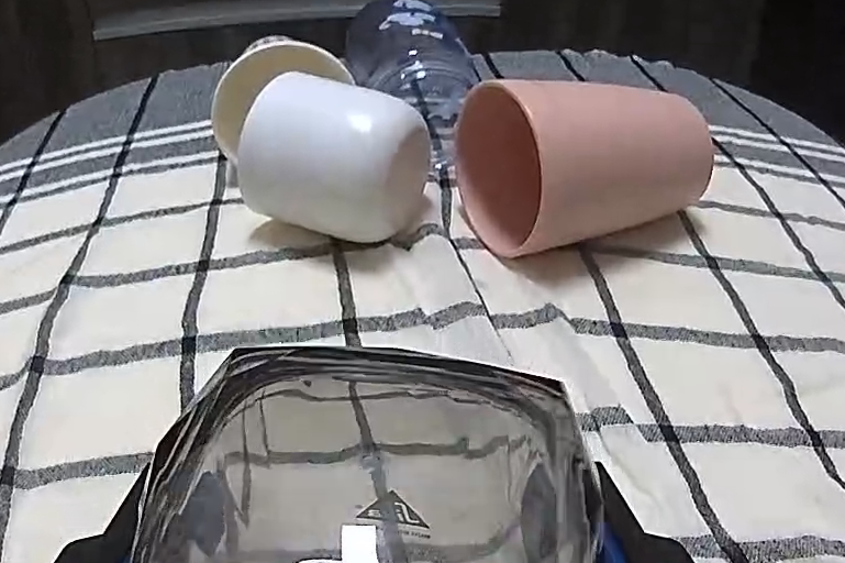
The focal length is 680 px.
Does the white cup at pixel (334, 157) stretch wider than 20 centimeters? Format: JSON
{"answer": false}

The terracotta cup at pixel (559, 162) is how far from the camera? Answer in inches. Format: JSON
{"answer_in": 9.6}

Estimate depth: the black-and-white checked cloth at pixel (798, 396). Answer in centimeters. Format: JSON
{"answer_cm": 21.5}

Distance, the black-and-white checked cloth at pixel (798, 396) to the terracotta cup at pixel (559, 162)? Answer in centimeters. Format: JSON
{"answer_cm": 12.8}

